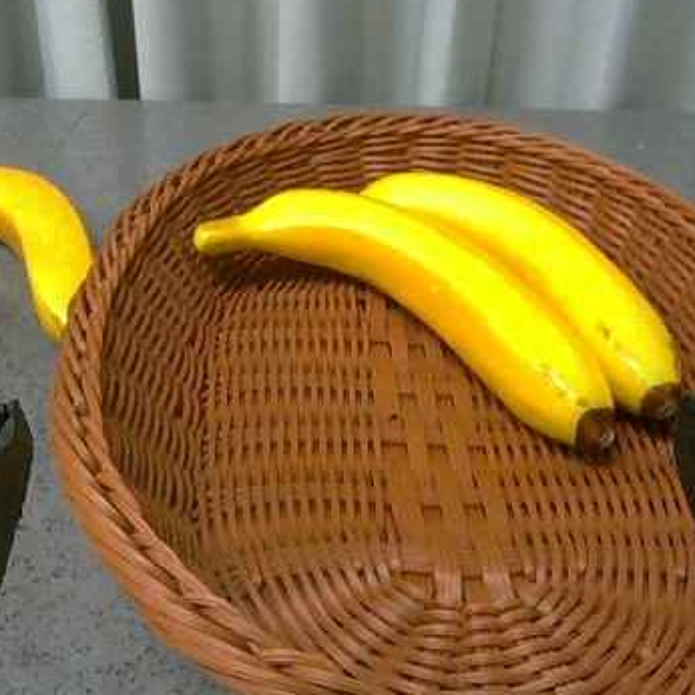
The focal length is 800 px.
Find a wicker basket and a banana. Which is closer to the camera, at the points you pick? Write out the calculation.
Wicker basket: at (314, 501), depth: about 27.5 cm
Banana: at (460, 294), depth: about 32.8 cm
Depths: 27.5 < 32.8
Answer: wicker basket
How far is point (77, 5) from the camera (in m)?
0.625
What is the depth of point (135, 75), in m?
0.667
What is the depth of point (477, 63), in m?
0.642
